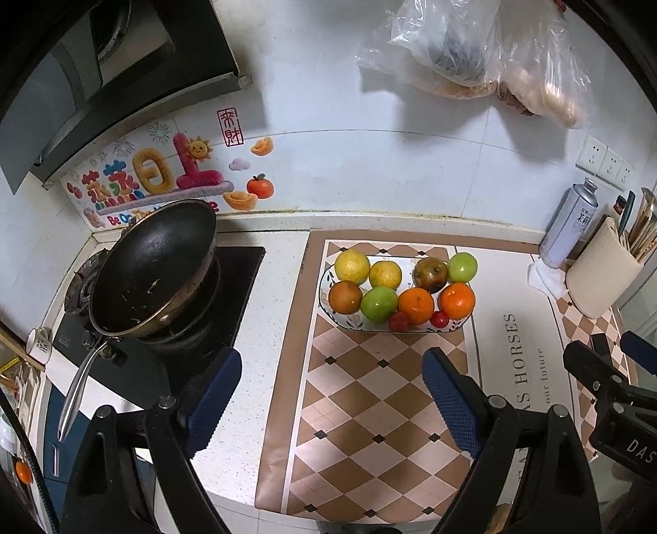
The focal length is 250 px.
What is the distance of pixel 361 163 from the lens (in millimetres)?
432

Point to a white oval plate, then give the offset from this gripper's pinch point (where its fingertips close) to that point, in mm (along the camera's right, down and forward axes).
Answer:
(329,306), offset (-2, 10, 282)

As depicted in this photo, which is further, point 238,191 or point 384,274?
point 238,191

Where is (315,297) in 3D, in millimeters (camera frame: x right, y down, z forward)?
(-28, 32, 453)

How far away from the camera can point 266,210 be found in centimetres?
54.8

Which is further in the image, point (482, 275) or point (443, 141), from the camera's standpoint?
point (482, 275)

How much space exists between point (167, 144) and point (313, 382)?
1.820 feet

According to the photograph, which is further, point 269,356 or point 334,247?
point 334,247

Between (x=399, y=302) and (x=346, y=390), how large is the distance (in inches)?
6.25

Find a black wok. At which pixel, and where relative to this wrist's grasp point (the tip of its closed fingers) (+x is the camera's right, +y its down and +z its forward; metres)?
(151, 278), offset (-0.372, -0.036, 0.298)

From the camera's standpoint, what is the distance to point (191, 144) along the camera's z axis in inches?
16.08

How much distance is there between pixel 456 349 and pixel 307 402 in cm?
25.3

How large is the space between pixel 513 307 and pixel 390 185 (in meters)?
0.35

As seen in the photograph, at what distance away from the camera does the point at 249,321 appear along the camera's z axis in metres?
0.43

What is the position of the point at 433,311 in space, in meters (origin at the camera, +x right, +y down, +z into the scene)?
(0.164, 0.052, 0.375)

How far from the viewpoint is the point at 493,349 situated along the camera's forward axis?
0.36m

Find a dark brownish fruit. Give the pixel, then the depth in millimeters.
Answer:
[429,274], 389 millimeters

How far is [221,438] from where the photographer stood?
30.4 centimetres

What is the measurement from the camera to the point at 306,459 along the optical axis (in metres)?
0.29

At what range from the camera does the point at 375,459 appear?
0.918ft
